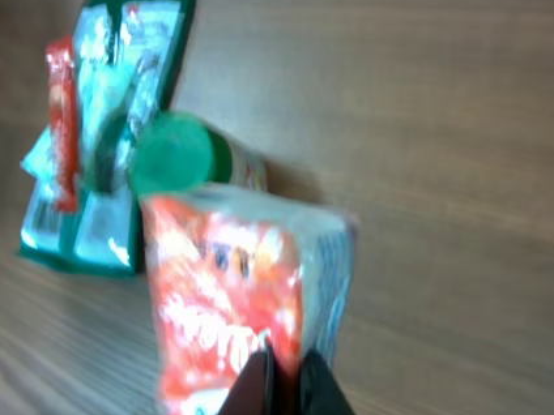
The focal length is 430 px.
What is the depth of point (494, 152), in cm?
26.7
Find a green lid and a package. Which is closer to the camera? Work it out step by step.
Green lid: pixel (182, 153), depth ≈ 25.7 cm
Package: pixel (275, 299), depth ≈ 9.3 cm
Depths: 9.3 < 25.7
Closer: package
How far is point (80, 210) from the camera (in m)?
0.378
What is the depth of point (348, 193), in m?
0.300
